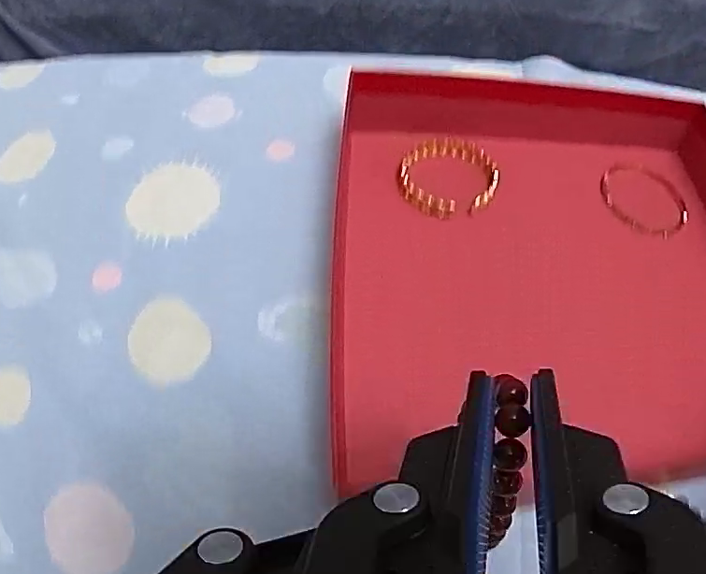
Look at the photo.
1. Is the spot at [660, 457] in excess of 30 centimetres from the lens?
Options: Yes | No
No
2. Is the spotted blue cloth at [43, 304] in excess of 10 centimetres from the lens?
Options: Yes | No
Yes
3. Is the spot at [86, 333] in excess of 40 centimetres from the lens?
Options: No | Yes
No
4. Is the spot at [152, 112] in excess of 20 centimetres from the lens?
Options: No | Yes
Yes
